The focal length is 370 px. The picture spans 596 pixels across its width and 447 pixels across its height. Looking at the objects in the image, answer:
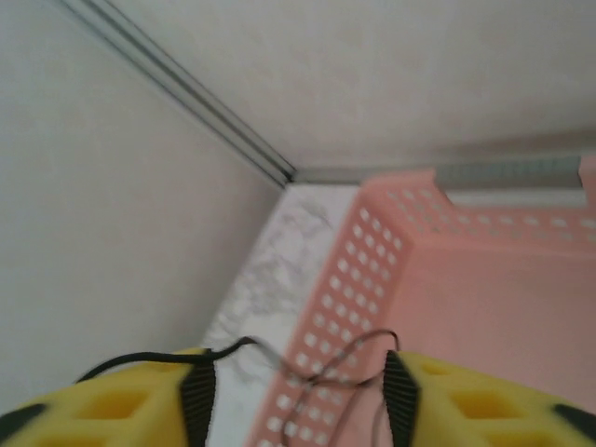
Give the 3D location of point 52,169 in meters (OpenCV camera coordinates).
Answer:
(-0.280, -0.064, 0.416)

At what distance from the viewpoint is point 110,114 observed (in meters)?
0.45

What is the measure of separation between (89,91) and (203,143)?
0.15 metres

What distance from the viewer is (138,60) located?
443 millimetres

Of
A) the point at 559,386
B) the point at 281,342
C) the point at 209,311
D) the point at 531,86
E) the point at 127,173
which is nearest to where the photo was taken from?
the point at 559,386

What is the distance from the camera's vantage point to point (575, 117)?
24.8 cm

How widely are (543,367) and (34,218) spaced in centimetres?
49.1

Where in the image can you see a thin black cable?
(233, 349)

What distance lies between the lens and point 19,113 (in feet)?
1.28

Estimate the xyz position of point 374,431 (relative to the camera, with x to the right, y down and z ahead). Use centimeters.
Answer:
(5.5, 14.8, 26.4)

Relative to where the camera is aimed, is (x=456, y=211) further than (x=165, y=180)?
No

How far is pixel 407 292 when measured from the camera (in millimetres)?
304

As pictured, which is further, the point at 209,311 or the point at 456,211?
the point at 209,311

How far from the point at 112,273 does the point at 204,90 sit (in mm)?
264

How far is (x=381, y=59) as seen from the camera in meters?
0.28

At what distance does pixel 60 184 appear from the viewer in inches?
16.63

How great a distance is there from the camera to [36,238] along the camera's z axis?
0.41 m

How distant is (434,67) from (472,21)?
4.7 centimetres
